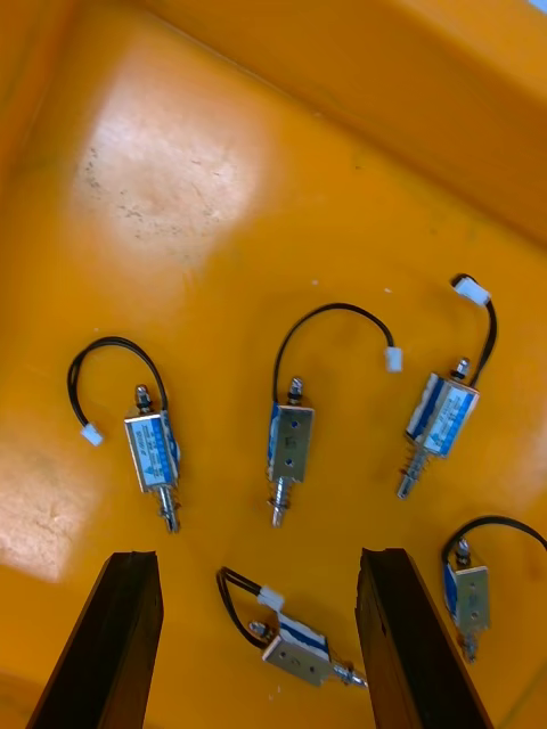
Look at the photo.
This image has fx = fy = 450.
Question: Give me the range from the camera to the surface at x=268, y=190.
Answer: 0.164 metres

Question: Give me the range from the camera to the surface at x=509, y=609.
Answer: 0.204 metres

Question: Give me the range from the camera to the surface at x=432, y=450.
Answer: 0.172 metres

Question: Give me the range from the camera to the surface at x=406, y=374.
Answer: 0.180 metres

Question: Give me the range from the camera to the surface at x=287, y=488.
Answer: 0.177 metres

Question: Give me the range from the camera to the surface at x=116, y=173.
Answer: 0.160 metres

